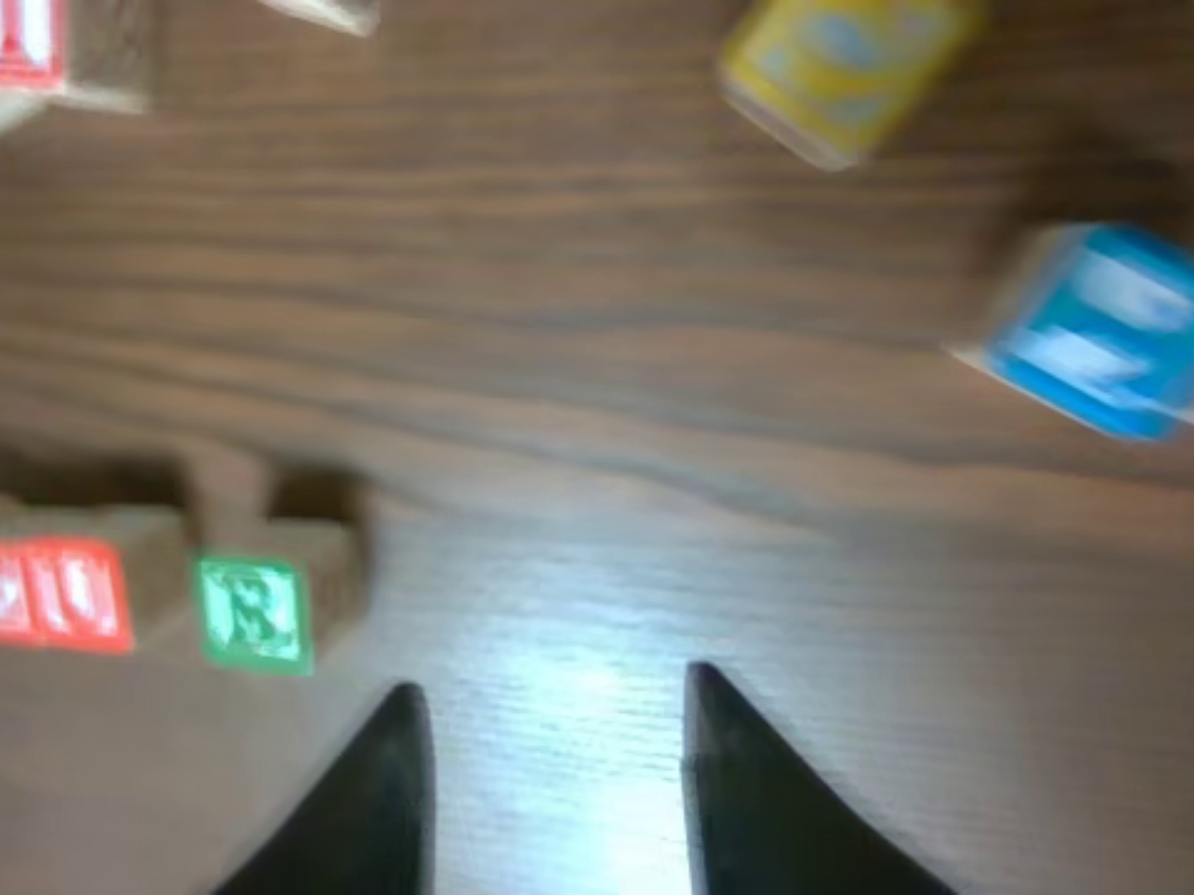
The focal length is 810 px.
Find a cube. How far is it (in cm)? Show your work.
Position in the image: (1123, 321)
Opposite edges: (1068, 412), (1158, 241)
Apparent span = √((1158 − 1068)² + (412 − 241)²) = 193 px
Real span ≈ 3.2 cm
Distance = focal length × real span ÷ apparent span = 810 × 3.2 ÷ 193 = 13.4 cm
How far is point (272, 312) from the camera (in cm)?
21.8
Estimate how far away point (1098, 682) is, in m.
0.184
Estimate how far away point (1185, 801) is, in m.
0.185
